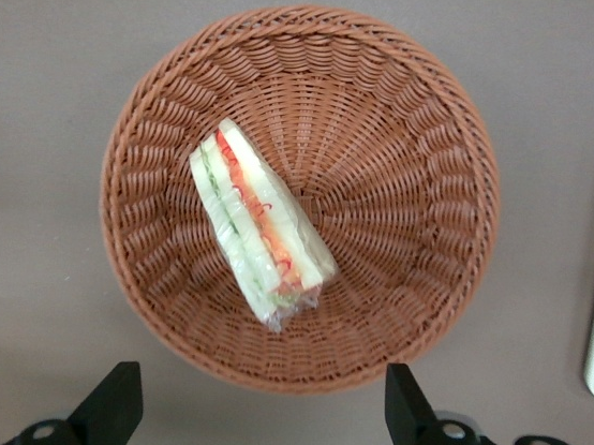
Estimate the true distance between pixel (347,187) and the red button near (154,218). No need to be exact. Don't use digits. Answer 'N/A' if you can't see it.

N/A

What depth does the camera see the basket near (402,188) at? No need to be exact. Don't use digits. Answer 'N/A' if you can't see it.

Thirty-four centimetres

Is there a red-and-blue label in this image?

No

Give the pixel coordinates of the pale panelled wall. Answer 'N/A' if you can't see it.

N/A

How far back from the lens is pixel (592,248)? No need to be exact. Don't use digits.

Thirty-six centimetres

